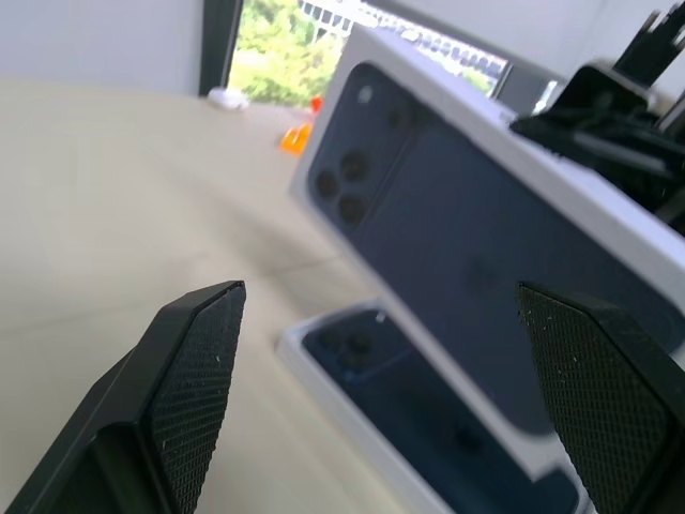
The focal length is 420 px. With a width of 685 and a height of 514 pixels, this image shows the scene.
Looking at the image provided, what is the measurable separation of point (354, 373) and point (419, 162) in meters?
0.12

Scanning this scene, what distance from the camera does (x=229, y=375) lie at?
0.09 metres

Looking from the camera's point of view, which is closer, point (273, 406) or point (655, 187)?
point (655, 187)

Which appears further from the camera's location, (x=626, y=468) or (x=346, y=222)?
(x=346, y=222)

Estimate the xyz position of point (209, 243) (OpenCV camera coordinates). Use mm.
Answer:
(-99, -12, 306)

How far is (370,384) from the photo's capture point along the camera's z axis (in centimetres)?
22.6

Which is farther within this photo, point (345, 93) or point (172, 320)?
point (345, 93)

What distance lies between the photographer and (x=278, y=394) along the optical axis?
0.721 feet

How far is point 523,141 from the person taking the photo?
0.15 m

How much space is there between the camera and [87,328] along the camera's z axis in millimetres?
212

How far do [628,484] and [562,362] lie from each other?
0.02 m

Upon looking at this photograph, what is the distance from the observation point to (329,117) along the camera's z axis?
0.21 meters

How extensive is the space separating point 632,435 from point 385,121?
0.15m

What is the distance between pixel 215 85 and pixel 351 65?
25.78 inches

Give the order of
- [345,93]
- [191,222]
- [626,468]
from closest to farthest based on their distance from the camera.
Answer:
1. [626,468]
2. [345,93]
3. [191,222]

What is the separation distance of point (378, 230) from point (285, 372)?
0.10 meters

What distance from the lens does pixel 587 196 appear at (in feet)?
0.45

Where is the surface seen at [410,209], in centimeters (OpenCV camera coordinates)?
(2.9, -2.2, 18.5)

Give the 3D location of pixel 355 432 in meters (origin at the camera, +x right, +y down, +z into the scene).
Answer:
(0.005, 0.087, 0.211)

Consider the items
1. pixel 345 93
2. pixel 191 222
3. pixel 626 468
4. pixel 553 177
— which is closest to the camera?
pixel 626 468

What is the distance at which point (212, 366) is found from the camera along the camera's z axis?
78 millimetres

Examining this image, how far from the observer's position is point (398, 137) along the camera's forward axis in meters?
0.18

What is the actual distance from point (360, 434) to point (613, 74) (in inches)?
8.35
